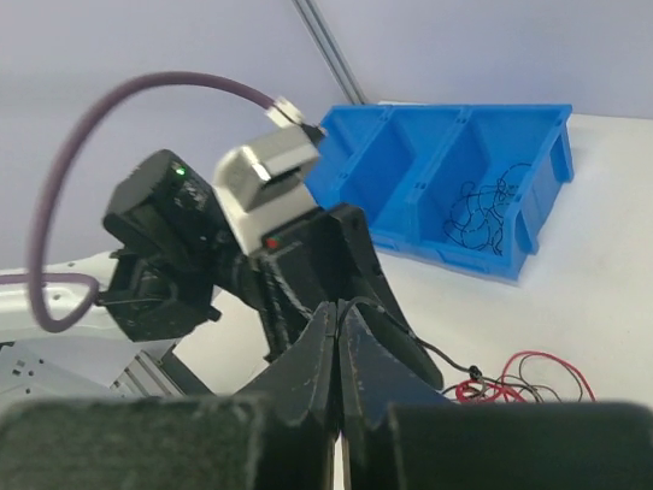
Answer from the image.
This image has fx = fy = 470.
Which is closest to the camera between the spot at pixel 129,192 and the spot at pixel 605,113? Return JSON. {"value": "spot at pixel 129,192"}
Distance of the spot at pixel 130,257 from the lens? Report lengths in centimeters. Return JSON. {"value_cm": 37.3}
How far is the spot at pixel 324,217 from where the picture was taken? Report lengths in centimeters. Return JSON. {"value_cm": 29.3}
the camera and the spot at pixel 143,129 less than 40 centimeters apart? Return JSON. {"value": false}
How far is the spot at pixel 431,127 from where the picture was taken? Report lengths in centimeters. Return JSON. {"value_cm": 80.1}
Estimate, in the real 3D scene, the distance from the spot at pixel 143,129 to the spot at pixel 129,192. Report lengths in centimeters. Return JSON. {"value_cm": 56.8}
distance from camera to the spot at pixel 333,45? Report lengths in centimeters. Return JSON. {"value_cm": 101.6}
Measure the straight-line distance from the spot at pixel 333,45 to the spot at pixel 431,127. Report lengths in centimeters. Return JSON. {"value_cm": 35.5}
